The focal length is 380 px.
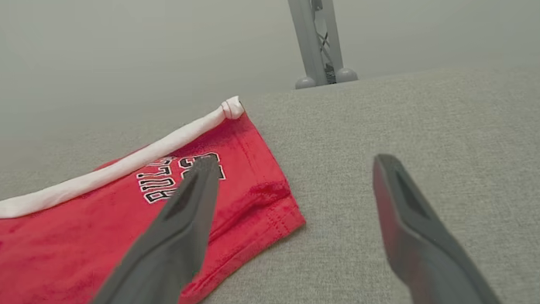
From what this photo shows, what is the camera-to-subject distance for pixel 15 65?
0.76 m

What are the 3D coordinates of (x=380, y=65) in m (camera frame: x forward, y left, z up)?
(0.667, -0.198, 0.155)

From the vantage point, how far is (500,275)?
0.18 meters

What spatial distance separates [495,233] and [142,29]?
2.120 ft

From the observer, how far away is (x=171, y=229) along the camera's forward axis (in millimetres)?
81

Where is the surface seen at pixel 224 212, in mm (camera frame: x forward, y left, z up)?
(243, 28, -38)

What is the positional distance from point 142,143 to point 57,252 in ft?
0.54

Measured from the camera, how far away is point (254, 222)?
239 millimetres

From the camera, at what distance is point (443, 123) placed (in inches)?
11.20

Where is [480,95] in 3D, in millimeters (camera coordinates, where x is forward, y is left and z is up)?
(307, -176, 48)

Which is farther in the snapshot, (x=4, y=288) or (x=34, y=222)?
(x=34, y=222)

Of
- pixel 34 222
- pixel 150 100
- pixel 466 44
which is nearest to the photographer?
pixel 34 222

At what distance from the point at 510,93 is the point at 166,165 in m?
0.28

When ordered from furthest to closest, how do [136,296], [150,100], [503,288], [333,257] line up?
[150,100] → [333,257] → [503,288] → [136,296]

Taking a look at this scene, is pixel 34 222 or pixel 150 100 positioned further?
pixel 150 100

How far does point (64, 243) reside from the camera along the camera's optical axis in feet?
0.80

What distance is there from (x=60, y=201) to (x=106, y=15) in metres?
0.48

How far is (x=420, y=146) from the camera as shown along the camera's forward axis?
0.878 feet

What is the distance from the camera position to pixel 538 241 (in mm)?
185

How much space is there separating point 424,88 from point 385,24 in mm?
323

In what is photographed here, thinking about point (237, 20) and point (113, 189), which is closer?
point (113, 189)

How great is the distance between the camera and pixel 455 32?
606 millimetres

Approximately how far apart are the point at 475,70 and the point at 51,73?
0.75 m
